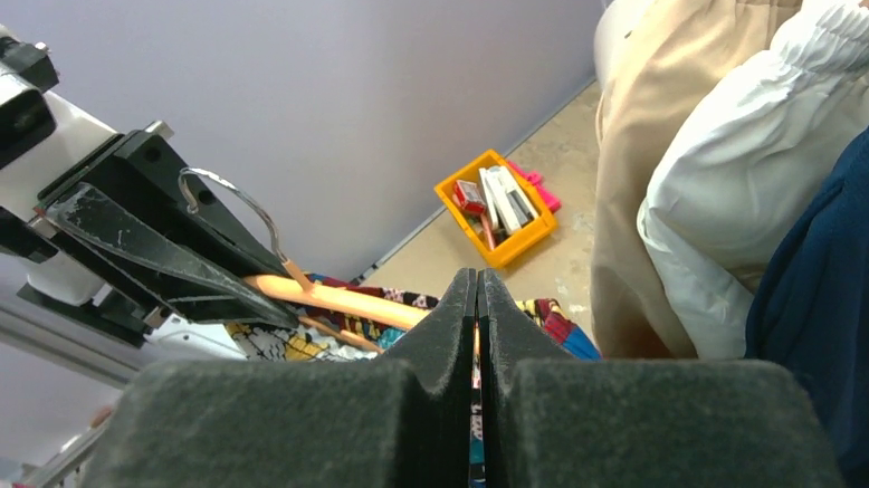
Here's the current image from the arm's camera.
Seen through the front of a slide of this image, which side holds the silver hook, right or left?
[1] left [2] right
1
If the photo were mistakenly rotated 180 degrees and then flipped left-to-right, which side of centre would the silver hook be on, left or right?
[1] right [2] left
2
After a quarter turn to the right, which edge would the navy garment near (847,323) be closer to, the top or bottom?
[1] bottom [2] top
1
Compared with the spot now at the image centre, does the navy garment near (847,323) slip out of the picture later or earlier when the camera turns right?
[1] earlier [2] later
2
